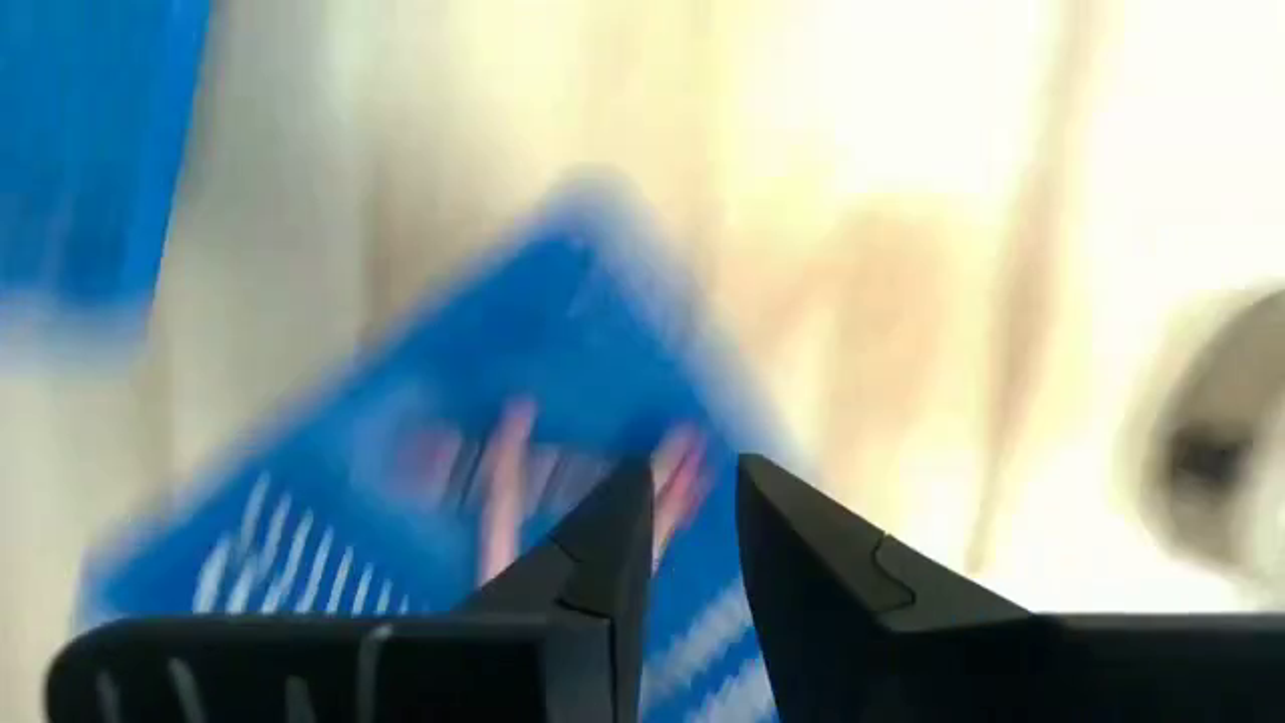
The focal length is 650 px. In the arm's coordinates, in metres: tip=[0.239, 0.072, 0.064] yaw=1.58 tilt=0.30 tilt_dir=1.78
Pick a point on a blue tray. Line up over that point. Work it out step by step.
Blue tray: pixel (101, 59)
Going straight down, the gripper lands at: (597, 355)
Error right in the image: about -0.099 m
Error up in the image: about 0.070 m
Image right, in the arm's axes = (cos(yaw), sin(yaw)) = (cos(1.58), sin(1.58)) = (-0.009, 1.000)
Image up, in the arm's axes = (-sin(yaw), cos(yaw)) = (-1.000, -0.009)
Move = error right * image right + error up * image up = -0.099 * (-0.009, 1.000) + 0.070 * (-1.000, -0.009) = (-0.069, -0.100) m
New position = tip + move = (0.239, 0.072) + (-0.069, -0.100) = (0.170, -0.028) m
Length of the move = sqrt((-0.069)^2 + (-0.100)^2) = 0.121 m
Already lined up (within 0.02 m)? 0.121 >= 0.02, so no
